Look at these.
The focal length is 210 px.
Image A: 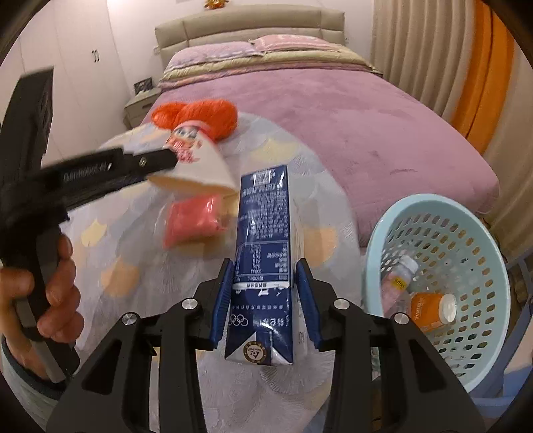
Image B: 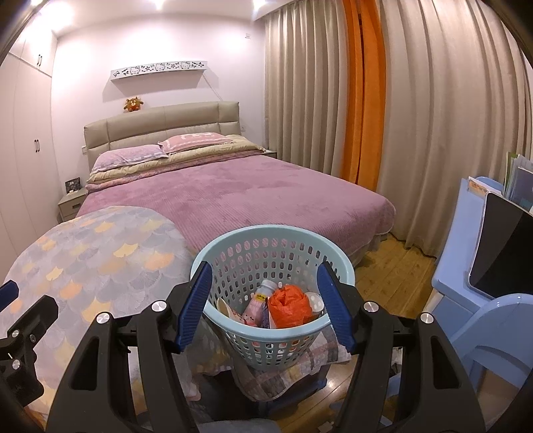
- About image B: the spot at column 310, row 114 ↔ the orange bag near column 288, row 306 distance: 2.130 m
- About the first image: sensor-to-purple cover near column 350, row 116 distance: 0.700 m
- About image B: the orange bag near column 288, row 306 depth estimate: 0.345 m
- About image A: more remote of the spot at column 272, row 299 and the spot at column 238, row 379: the spot at column 238, row 379
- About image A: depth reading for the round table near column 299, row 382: 0.117 m
